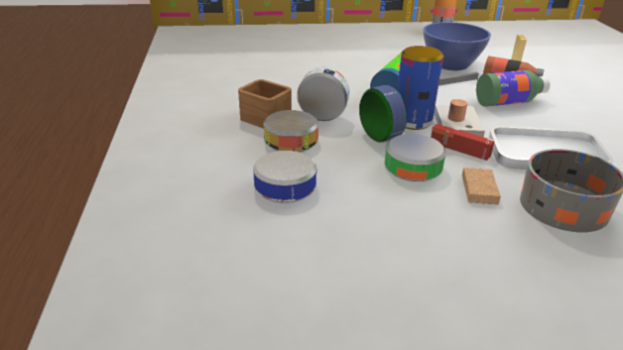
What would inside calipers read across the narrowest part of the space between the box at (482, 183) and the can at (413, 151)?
27 mm
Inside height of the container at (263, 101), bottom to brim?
47 mm
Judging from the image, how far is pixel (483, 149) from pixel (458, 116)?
94 mm
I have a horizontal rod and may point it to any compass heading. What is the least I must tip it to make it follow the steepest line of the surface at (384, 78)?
90 deg
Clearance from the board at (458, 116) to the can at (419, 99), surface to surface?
8 mm
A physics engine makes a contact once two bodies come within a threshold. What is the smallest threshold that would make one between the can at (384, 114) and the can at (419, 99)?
34 mm
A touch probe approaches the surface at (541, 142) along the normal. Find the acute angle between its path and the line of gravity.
0 deg
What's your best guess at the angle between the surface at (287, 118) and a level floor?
0 deg
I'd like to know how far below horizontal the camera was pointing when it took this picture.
32 deg
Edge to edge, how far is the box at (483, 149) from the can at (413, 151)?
42 mm
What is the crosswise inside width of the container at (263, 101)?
51 mm
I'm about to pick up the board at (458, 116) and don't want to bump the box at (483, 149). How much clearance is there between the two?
9 mm
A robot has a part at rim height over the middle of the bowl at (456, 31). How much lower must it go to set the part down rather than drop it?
65 mm
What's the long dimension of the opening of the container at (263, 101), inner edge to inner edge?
60 mm
